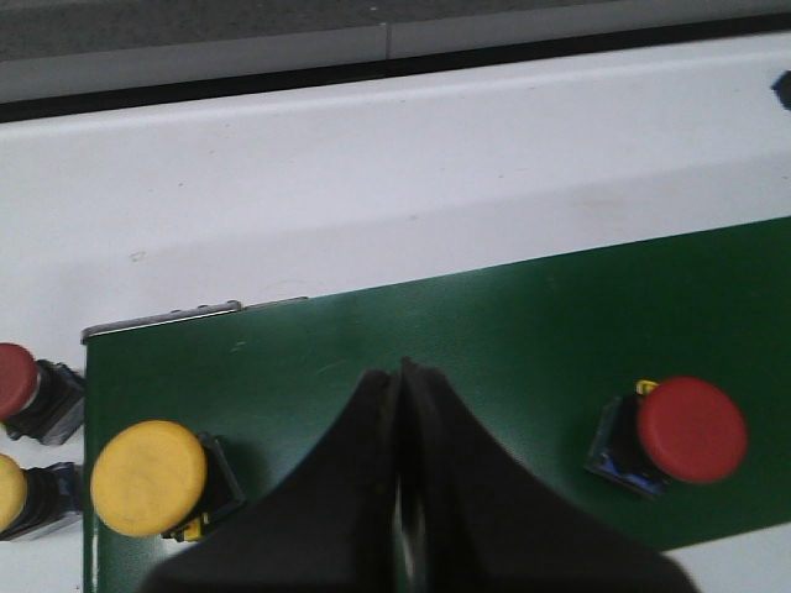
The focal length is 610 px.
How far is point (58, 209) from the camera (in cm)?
40.1
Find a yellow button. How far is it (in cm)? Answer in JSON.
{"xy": [150, 470], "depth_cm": 22.3}
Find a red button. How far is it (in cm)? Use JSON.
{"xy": [690, 425], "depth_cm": 23.4}
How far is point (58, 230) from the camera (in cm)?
39.5
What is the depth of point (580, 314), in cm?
31.1
